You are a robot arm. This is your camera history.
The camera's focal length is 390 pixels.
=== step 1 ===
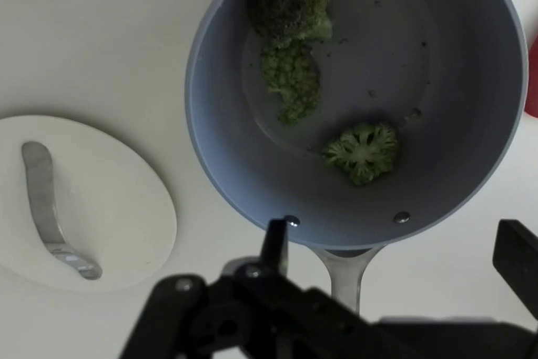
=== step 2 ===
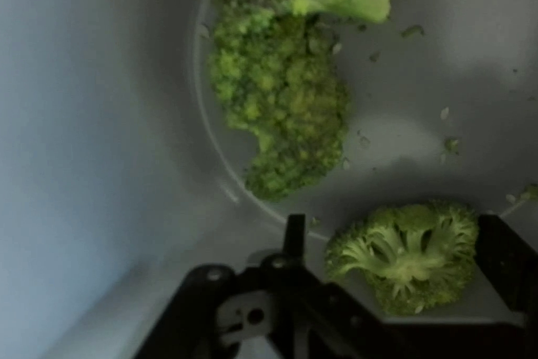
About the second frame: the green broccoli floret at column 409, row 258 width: 66mm
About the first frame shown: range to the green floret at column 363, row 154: 329mm
